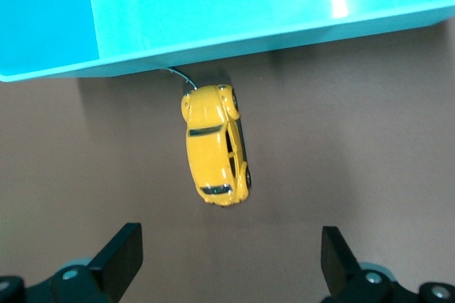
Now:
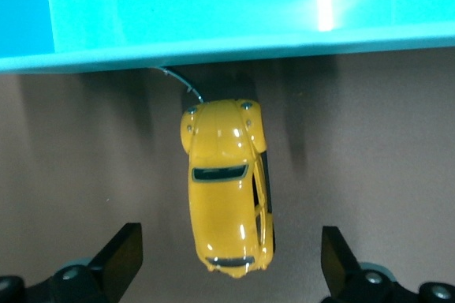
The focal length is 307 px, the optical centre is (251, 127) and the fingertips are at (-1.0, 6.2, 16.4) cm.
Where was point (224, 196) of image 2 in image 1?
[207, 144]
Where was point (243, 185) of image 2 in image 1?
[219, 137]
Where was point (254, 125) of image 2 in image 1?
[227, 100]
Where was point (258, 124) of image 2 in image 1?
[230, 99]
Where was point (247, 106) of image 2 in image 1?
[222, 87]
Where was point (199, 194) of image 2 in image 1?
[193, 145]
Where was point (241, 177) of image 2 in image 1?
[218, 132]
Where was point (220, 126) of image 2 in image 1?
[205, 101]
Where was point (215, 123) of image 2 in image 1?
[202, 100]
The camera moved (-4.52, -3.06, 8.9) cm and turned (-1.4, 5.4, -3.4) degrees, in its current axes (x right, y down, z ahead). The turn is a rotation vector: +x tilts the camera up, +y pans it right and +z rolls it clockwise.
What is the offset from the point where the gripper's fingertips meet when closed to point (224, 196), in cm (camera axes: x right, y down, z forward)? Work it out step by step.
Same point in image 1: (207, 144)
Lens distortion: small
Corrected for the turn = (207, 144) rotated by (1.4, -5.4, 3.4) degrees = (176, 133)
Parallax in y = 133 - 196 = -63 px
Pixels from centre = 133 - 127 = 6 px
Depth = (focal length * move down - pixels from centre * move ahead) / parallax = (307 * (-3.06) - 6 * 8.9) / (-63) = (-939.42 - 53.4) / (-63) = -992.82 / (-63) = 15.8 cm
Right of the camera = (x - centre x) * depth / focal length = (224 - 251) * 15.8 / 307 = -1.4 cm
Down from the camera = (y - centre y) * depth / focal length = (196 - 127) * 15.8 / 307 = 3.6 cm
Offset = (right, down, depth) - fingertips = (-1.4, 3.6, 15.8) - (-1.0, 6.2, 16.4) = (-0.4, -2.6, -0.6) cm
Would closing now pinch that exact spot? no
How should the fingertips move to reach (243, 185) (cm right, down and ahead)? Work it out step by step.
Same point in image 1: (219, 137)
Lens distortion: small
Corrected for the turn = (219, 137) rotated by (1.4, -5.4, 3.4) degrees = (189, 127)
Parallax in y = 127 - 185 = -58 px
Pixels from centre = 127 - 127 = 0 px
Depth = (focal length * move down - pixels from centre * move ahead) / parallax = (307 * (-3.06) - 0 * 8.9) / (-58) = (-939.42 - 0) / (-58) = -939.42 / (-58) = 16.2 cm
Right of the camera = (x - centre x) * depth / focal length = (243 - 251) * 16.2 / 307 = -0.4 cm
Down from the camera = (y - centre y) * depth / focal length = (185 - 127) * 16.2 / 307 = 3.1 cm
Offset = (right, down, depth) - fingertips = (-0.4, 3.1, 16.2) - (-1.0, 6.2, 16.4) = (0.6, -3.1, -0.2) cm
Would closing now pinch that exact spot? no
